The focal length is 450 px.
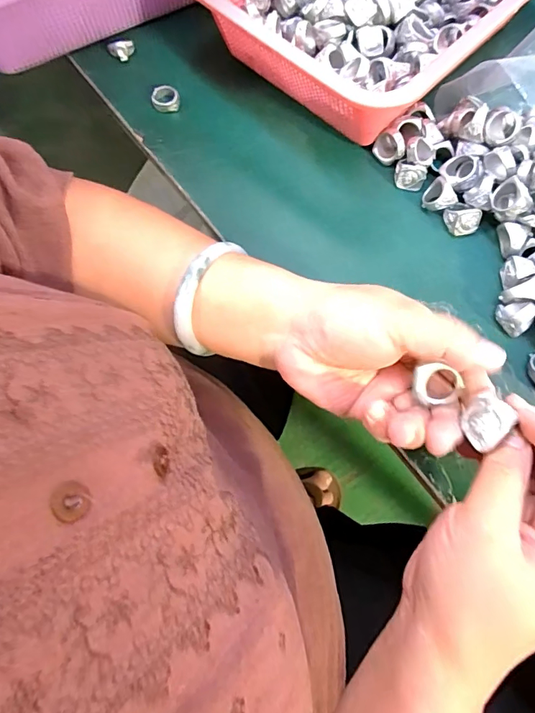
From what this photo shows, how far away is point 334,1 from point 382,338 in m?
0.306

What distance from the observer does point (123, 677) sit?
0.566ft

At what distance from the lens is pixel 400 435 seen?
8.14 inches

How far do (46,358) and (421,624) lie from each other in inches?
7.51

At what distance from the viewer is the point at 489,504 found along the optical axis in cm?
19.8

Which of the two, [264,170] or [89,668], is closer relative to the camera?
[89,668]

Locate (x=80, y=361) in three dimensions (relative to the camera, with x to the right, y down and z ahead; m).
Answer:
(-0.079, -0.001, 0.211)

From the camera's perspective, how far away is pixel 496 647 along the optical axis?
0.190m

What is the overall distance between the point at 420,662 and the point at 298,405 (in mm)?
858

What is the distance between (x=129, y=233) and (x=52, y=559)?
164mm

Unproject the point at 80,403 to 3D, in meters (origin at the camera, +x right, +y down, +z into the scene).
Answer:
(-0.074, 0.016, 0.203)

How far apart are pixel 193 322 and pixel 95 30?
12.20 inches

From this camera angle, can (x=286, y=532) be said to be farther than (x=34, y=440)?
Yes

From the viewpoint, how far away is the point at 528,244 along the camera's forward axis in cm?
29.2

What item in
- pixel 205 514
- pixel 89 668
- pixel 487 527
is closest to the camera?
pixel 89 668

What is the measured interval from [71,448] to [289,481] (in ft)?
0.705

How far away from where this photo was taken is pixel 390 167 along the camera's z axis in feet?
1.108

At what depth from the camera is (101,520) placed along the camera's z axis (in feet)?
0.618

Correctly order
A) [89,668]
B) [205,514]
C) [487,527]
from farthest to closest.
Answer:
[205,514] > [487,527] > [89,668]

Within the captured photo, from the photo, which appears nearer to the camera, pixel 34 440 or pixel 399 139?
pixel 34 440

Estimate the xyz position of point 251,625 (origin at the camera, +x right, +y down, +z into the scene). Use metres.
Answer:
(-0.003, 0.105, 0.205)

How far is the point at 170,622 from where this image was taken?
0.613 feet

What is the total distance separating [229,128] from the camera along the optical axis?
0.357 metres
